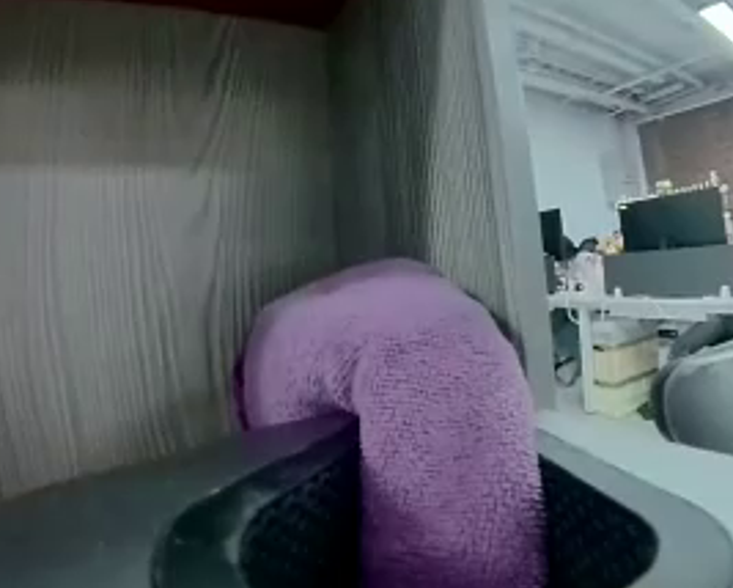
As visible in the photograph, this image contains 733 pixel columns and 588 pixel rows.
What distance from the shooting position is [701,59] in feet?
9.398

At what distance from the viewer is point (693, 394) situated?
77 mm

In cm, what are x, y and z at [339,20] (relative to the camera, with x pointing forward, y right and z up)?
(19.4, -1.9, 14.6)

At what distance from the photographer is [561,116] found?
12.044 ft

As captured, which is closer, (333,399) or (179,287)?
(333,399)

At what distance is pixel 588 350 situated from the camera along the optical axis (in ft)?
8.034

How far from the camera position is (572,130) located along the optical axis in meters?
3.735

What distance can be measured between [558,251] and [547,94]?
1929 mm

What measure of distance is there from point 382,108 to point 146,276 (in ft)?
0.429

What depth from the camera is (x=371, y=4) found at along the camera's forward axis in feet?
0.514

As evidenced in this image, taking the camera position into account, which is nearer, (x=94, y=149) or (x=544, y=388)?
(x=544, y=388)

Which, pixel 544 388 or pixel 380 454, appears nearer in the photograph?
pixel 380 454

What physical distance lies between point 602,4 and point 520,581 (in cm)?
348.7

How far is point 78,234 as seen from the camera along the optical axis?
17.3cm

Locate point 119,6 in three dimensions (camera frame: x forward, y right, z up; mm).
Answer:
(167, -132, 136)

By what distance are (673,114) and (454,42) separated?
5402 mm

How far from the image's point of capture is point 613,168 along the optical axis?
396.9cm

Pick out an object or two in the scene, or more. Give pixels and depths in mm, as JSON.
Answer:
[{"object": "wood-grain back wall", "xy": [56, 240], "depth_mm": 169}, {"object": "cloth", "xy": [426, 487], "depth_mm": 80}]
